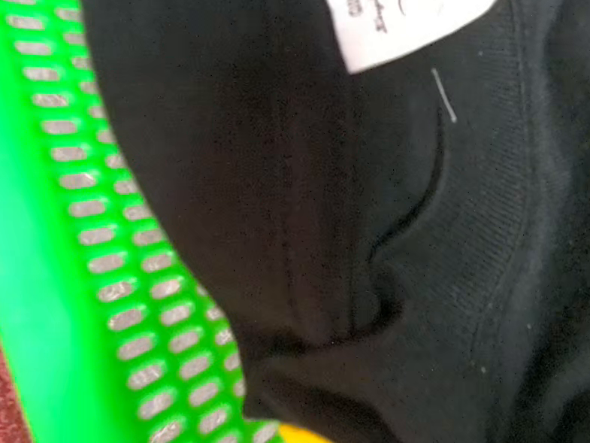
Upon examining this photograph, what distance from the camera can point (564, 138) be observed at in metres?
0.09

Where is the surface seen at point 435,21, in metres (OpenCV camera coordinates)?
(0.031, -0.042, 0.106)

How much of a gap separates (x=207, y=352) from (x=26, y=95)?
7.9 centimetres

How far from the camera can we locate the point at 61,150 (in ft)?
0.52

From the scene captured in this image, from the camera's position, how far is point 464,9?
4.07 inches

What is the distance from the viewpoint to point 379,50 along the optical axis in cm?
11.2

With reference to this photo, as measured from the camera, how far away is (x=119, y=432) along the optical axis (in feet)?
0.48

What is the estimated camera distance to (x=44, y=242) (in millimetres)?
150

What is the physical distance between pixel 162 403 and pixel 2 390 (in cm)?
28.2

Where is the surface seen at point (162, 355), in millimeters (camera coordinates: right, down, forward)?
(-32, 32, 155)

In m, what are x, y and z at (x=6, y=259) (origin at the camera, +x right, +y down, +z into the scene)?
(-0.065, 0.007, 0.149)

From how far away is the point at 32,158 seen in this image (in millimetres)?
153

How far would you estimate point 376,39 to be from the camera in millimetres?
111

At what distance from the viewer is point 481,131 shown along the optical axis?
0.314ft
